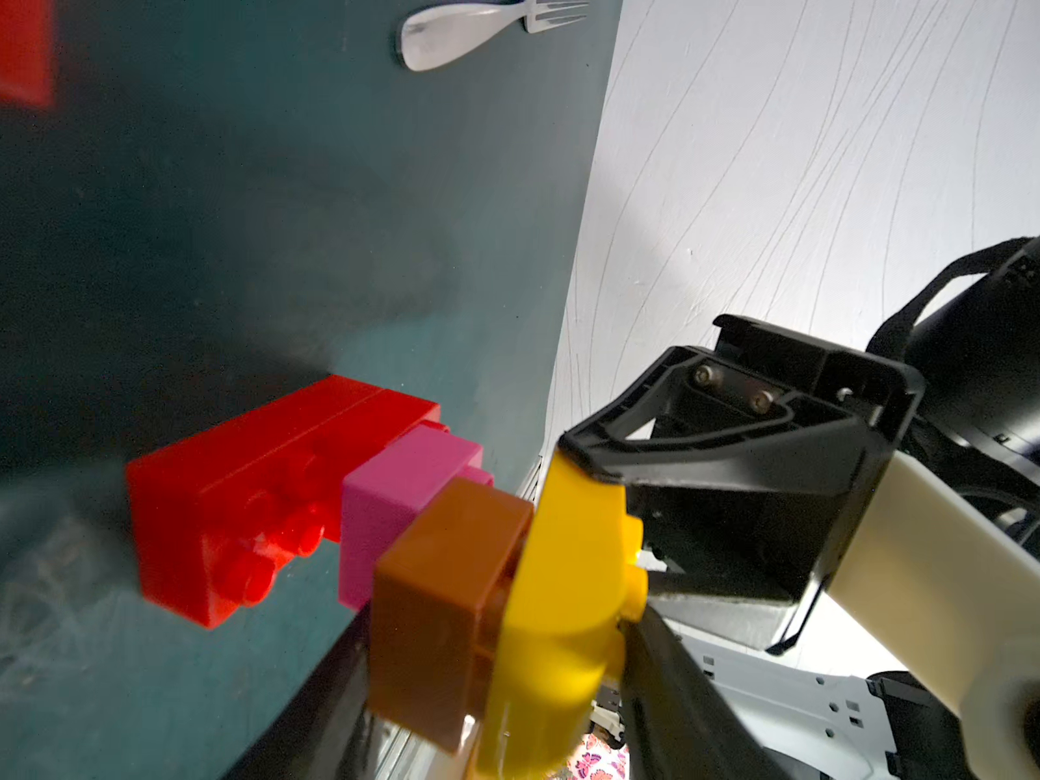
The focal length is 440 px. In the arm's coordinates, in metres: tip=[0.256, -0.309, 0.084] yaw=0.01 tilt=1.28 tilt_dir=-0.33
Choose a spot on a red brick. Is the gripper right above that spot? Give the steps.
Red brick: pixel (242, 507)
Going straight down, the gripper lands at: (354, 567)
Error right in the image ≈ -0.003 m
Error up in the image ≈ 0.021 m
Image right, in the arm's axes = (cos(yaw), sin(yaw)) = (cos(0.01), sin(0.01)) = (1.000, 0.010)
Image up, in the arm's axes = (-sin(yaw), cos(yaw)) = (-0.010, 1.000)
Move = error right × image right + error up × image up = -0.003 × (1.000, 0.010) + 0.021 × (-0.010, 1.000) = (-0.003, 0.021) m
Target = tip + move = (0.256, -0.309) + (-0.003, 0.021) = (0.253, -0.288) m
Length of the move = √((-0.003)² + 0.021²) = 0.021 m
Lined up (within 0.02 m)? 0.021 ≥ 0.02, so no
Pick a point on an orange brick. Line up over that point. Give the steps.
Orange brick: pixel (446, 594)
Going straight down, the gripper lands at: (354, 567)
Error right in the image ≈ -0.008 m (measured in the arm's xy plane; from this camera angle, the point appears right of the landing spot)
Error up in the image ≈ 0.030 m (measured in the arm's xy plane; from this camera angle, the point appears below the landing spot)
Image right, in the arm's axes = (cos(yaw), sin(yaw)) = (cos(0.01), sin(0.01)) = (1.000, 0.010)
Image up, in the arm's axes = (-sin(yaw), cos(yaw)) = (-0.010, 1.000)
Move = error right × image right + error up × image up = -0.008 × (1.000, 0.010) + 0.030 × (-0.010, 1.000) = (-0.008, 0.030) m
Target = tip + move = (0.256, -0.309) + (-0.008, 0.030) = (0.248, -0.279) m
Length of the move = √((-0.008)² + 0.030²) = 0.031 m
Lined up to begin with (within 0.02 m)? 0.031 ≥ 0.02, so no
